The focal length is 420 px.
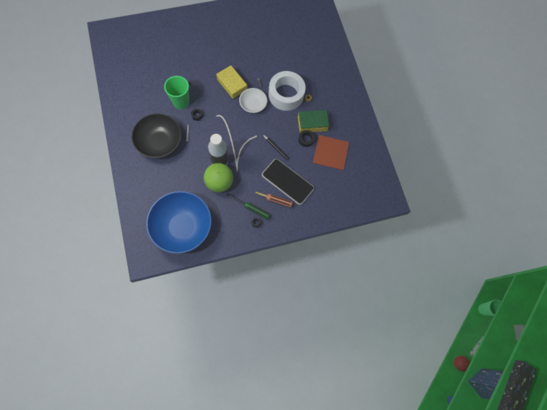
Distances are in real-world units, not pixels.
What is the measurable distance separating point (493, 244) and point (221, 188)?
1.406m

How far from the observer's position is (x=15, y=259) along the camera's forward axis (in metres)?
1.823

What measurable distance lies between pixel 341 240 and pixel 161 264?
0.965m

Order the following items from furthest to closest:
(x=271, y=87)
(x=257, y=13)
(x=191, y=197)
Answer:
(x=257, y=13) → (x=271, y=87) → (x=191, y=197)

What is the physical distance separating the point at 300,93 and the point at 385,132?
2.992ft

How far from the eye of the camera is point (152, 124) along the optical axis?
1.294 meters

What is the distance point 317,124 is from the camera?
1304 mm

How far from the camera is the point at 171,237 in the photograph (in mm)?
1206

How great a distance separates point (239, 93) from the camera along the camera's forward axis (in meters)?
1.344

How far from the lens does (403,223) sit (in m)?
1.964

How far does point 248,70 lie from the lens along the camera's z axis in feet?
4.541

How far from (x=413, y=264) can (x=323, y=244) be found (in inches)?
16.38

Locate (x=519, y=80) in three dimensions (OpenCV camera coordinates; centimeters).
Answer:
(129.5, -65.2, 222.7)

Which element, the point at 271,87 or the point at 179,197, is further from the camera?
the point at 271,87

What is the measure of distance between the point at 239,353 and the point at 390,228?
0.869 meters

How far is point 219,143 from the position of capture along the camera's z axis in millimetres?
1139

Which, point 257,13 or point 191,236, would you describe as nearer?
point 191,236

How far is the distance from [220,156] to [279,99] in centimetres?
27.6

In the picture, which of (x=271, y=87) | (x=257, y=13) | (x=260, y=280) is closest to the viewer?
(x=271, y=87)

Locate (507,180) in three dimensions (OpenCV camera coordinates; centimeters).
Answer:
(113.3, -12.1, 205.7)

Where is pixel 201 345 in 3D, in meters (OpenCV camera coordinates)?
(-0.300, 0.584, 1.762)

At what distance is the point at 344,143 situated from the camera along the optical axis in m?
1.323

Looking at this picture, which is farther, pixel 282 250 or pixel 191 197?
pixel 282 250
